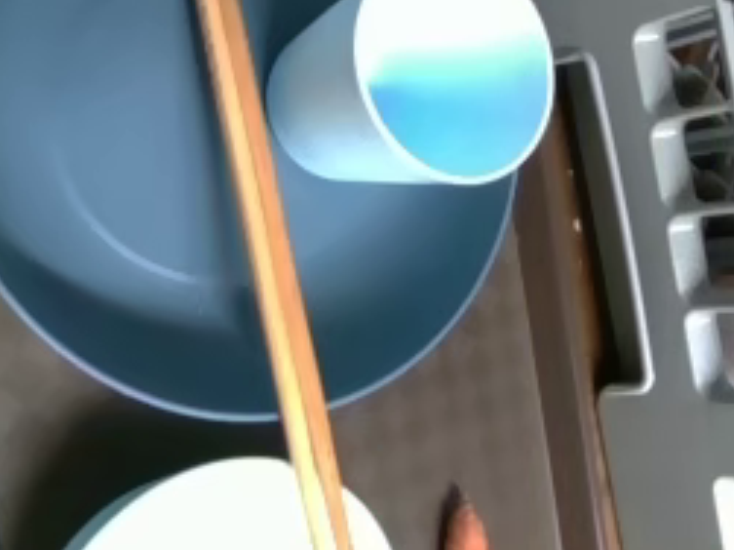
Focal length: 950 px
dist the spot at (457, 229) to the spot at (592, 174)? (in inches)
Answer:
About 3.6 inches
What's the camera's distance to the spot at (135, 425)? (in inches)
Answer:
About 12.8 inches
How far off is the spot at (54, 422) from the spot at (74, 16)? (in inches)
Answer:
About 5.1 inches
